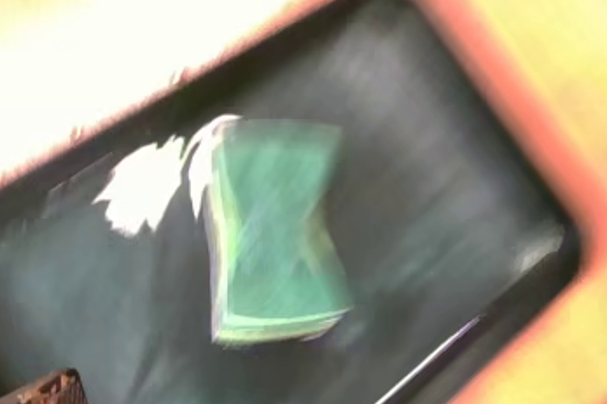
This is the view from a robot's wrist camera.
The length of the green sponge is about 11cm.
The width across the green sponge works out to 5cm.
